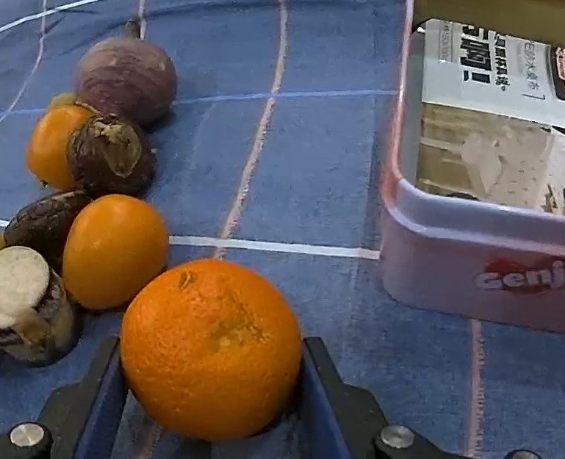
The spot at (347,157) vs the spot at (245,348): is the first one farther from the camera? True or false? true
Camera distance of the spot at (453,147)? [centimetres] Leave out the unit. 17.6
The spot at (504,275) or the spot at (175,97): which one is farther away from the camera? spot at (175,97)
Which one is closer up, the spot at (120,243) or the spot at (236,192)? spot at (120,243)
dist the spot at (236,192) to the spot at (245,348)? [centimetres] Leave out the unit. 8.9
how far apart the spot at (175,97) and the spot at (347,157)
[centimetres] Leave out the unit. 10.4
Can you estimate how far the spot at (453,147) is from the spot at (120,243)? [centimetres] Leave out the unit. 13.4
